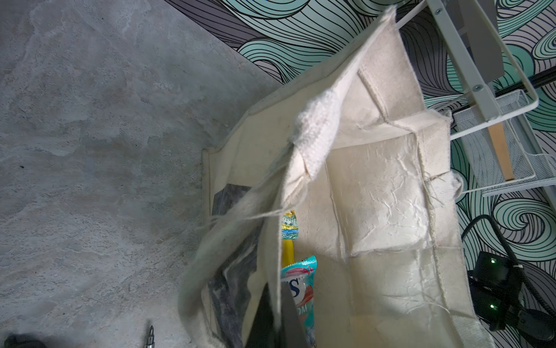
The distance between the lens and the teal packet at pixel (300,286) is 10.4 in.
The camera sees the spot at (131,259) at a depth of 9.5 in.
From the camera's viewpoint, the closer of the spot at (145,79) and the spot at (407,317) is the spot at (407,317).
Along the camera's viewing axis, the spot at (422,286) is 10.2 in out.
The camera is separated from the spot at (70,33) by 10.7 in.
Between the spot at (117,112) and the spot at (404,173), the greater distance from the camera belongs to the spot at (117,112).
